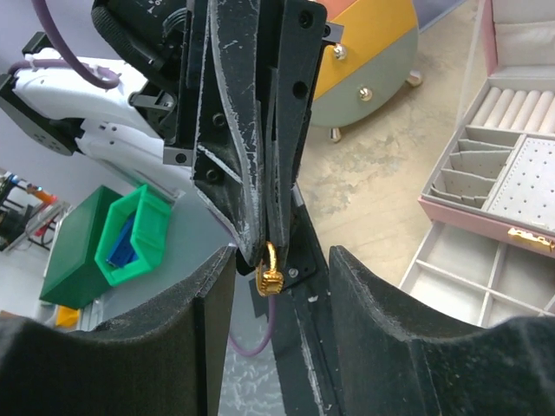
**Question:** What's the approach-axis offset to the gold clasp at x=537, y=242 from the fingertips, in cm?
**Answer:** Around 10.0 cm

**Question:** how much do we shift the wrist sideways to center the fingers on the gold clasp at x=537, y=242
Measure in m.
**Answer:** Right 0.219 m

